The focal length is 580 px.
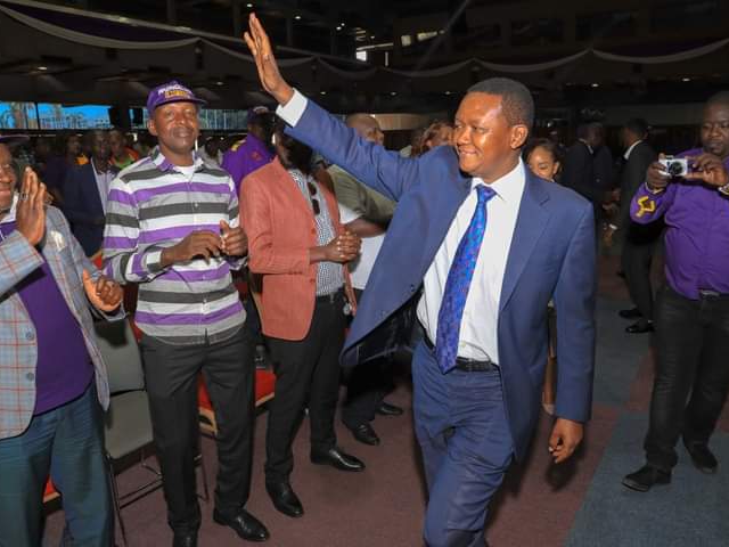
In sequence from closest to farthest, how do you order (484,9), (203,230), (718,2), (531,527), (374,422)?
(203,230) → (531,527) → (374,422) → (718,2) → (484,9)

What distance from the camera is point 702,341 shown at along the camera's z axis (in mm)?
3042

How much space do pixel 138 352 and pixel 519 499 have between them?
2.12m

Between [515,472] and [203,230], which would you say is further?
[515,472]

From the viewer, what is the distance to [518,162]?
1.96 meters

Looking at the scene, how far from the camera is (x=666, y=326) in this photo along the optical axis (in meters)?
3.01

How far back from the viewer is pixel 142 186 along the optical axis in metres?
2.29

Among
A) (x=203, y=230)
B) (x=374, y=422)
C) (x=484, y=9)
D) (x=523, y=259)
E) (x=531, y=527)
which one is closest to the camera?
(x=523, y=259)

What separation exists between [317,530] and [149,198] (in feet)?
5.75

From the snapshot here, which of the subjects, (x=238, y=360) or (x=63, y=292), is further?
(x=238, y=360)

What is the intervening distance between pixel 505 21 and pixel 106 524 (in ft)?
63.6

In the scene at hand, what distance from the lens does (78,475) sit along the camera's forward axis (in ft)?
6.71

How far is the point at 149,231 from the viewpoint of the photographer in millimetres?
2311

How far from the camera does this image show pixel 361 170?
1939 millimetres

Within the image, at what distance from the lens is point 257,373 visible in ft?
11.6

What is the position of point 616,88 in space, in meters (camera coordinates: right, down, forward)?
(7.28, -5.34, 16.84)

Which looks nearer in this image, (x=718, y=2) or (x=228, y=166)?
(x=228, y=166)

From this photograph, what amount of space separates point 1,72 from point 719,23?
17.0m

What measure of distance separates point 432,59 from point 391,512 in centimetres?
1892

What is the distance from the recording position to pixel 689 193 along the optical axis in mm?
2873

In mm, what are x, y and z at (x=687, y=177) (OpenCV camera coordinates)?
(1491, -445, 2704)

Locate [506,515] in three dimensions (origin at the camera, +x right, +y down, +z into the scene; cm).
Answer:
(71, 122, 293)

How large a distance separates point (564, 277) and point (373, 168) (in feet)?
2.38
